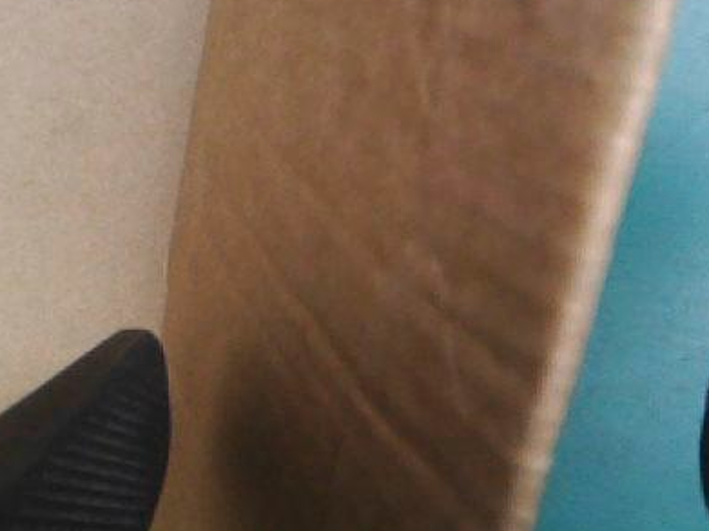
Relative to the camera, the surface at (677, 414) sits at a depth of 17.8 cm.
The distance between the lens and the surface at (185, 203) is 17.5 cm.
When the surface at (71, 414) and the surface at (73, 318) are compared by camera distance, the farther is the surface at (73, 318).
